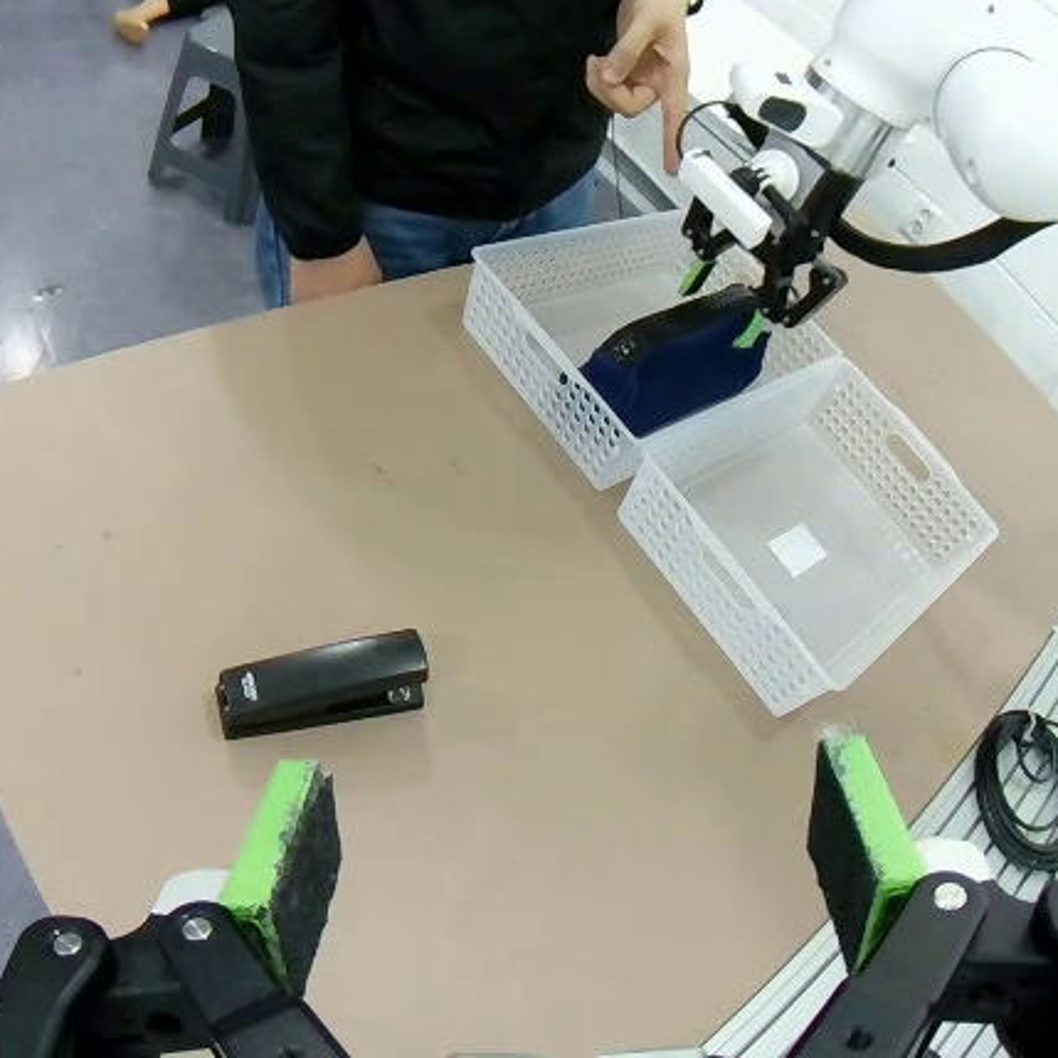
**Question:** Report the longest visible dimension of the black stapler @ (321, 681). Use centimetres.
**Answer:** Roughly 11.6 cm.

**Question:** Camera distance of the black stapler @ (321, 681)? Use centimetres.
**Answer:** Roughly 46.4 cm.

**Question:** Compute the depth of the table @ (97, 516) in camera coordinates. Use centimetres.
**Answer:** Roughly 51.2 cm.

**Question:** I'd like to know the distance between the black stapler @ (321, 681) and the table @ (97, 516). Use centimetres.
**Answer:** Roughly 18.8 cm.

